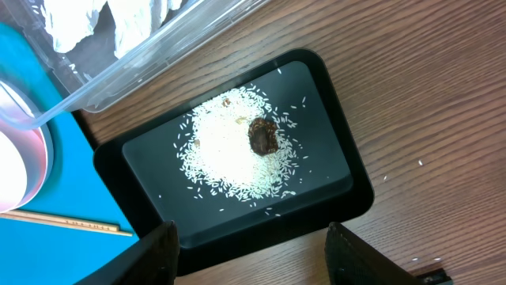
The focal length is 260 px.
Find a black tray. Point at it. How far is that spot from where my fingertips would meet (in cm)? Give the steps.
Where the fingertips would meet: at (250, 235), depth ≈ 9.5 cm
Black tray: at (224, 234), depth ≈ 34.2 cm
Forward = object depth − fingertip depth = 34.2 − 9.5 = 24.7 cm
Right of the fingertips ≈ -3.5 cm
Down from the fingertips ≈ 9.0 cm
Distance = √(forward² + right² + down²) = √(24.7² + (-3.5)² + 9.0²) = 26.5 cm
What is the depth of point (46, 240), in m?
0.373
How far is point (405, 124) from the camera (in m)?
0.285
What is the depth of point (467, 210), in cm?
30.5
